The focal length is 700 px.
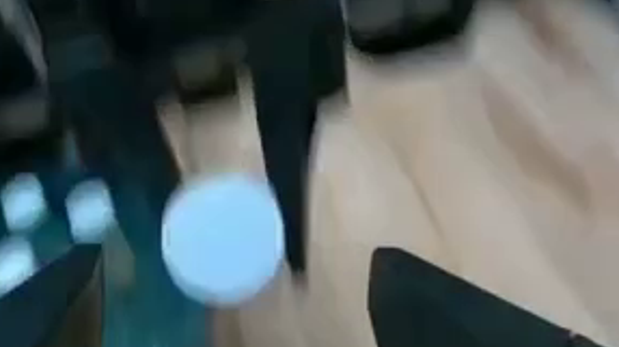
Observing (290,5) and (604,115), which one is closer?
(290,5)

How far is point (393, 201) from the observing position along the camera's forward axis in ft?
1.446

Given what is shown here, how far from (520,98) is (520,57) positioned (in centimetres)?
4.3

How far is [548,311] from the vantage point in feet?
1.211

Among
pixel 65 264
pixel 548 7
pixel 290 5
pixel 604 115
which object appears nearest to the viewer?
pixel 65 264

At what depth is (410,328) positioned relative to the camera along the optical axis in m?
0.096

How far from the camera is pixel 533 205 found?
41.9 centimetres

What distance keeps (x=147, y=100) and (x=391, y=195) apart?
0.261 metres

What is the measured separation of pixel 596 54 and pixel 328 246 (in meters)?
0.226

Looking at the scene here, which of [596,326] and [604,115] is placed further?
[604,115]

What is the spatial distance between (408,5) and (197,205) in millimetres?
121

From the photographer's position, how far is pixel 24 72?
0.217 meters

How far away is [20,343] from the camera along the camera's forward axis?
6.9cm

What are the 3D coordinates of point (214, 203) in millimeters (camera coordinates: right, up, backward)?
(-19, -6, -141)

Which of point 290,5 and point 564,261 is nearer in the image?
point 290,5

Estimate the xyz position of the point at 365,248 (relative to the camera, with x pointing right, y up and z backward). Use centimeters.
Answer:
(3.0, -4.3, -41.8)

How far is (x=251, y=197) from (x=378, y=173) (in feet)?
1.057

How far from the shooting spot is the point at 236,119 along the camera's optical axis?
52.3 cm

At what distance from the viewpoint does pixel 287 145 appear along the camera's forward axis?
196 millimetres

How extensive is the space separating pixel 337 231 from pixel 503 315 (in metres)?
0.345

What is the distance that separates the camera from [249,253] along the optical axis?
13.7cm

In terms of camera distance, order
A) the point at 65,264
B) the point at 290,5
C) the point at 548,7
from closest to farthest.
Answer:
the point at 65,264 → the point at 290,5 → the point at 548,7

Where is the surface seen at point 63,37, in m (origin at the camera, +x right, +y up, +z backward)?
(-0.074, 0.041, -0.202)
